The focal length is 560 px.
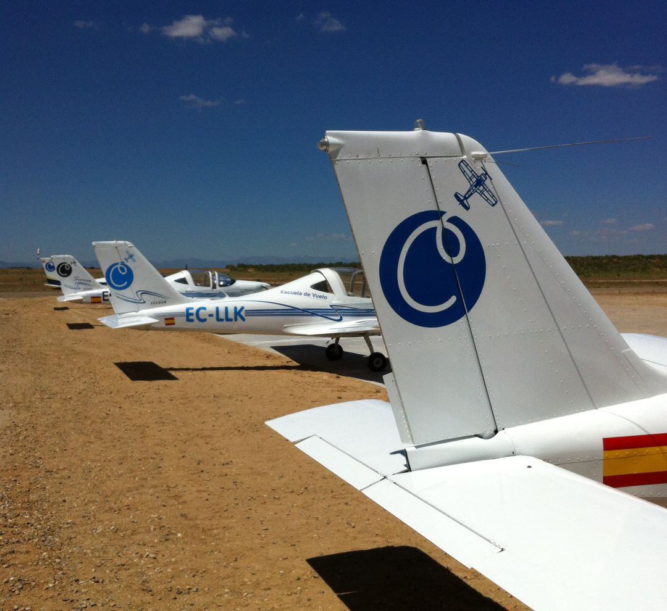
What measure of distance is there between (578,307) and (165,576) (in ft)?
11.2

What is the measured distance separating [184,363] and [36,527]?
8.68 m

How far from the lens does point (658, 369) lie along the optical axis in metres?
3.83

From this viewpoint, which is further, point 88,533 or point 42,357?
point 42,357

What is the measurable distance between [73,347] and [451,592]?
1388cm

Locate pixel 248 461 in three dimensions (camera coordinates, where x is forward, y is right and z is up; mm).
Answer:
(6555, -1002, -1840)

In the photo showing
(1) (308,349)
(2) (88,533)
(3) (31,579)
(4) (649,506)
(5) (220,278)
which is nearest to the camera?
(4) (649,506)

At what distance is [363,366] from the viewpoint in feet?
43.7

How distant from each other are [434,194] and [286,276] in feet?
204

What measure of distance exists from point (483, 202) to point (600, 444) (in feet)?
5.06

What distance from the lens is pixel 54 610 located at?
361 cm

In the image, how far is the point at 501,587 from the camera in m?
1.96

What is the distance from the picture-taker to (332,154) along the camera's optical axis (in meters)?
2.94

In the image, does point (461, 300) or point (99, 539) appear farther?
point (99, 539)

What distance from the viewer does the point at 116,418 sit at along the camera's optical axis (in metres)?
8.36

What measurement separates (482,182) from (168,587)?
136 inches

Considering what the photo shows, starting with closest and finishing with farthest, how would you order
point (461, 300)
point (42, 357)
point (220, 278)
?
point (461, 300)
point (42, 357)
point (220, 278)

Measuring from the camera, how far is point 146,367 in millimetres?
12633

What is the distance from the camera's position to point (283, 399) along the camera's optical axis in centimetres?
962

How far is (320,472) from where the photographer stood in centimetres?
617

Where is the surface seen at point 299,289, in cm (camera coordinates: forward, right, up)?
(1347, -82, 40)

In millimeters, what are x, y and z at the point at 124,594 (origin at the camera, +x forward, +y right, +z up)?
(3795, -1428, -1977)

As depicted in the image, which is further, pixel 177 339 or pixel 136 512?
pixel 177 339
